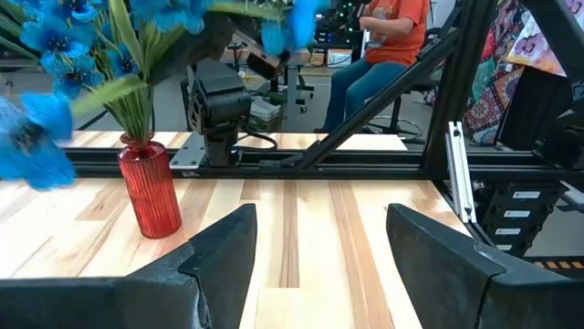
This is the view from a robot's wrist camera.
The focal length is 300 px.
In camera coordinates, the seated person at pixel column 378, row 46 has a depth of 2.02 m.
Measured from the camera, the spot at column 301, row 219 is 0.41 m away.
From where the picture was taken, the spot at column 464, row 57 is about 0.41 m away.
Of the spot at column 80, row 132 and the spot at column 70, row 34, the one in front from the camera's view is the spot at column 70, row 34.
